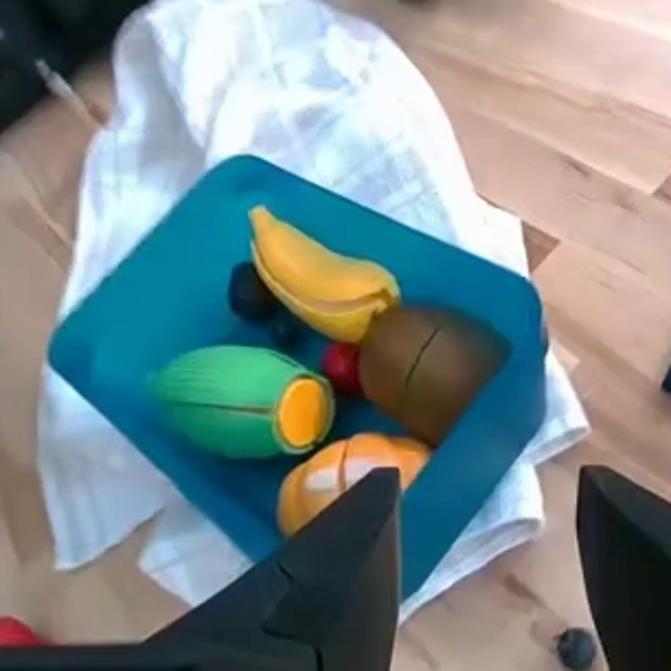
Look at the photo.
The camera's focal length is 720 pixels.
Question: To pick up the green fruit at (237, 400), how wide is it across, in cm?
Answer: approximately 4.7 cm

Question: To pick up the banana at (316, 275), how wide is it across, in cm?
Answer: approximately 3.3 cm

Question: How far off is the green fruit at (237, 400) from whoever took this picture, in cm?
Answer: approximately 28.2 cm

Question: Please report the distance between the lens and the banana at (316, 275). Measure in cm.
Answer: approximately 31.5 cm

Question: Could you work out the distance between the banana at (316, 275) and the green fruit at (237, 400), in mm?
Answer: approximately 69 mm

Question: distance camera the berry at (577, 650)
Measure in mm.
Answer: approximately 253 mm

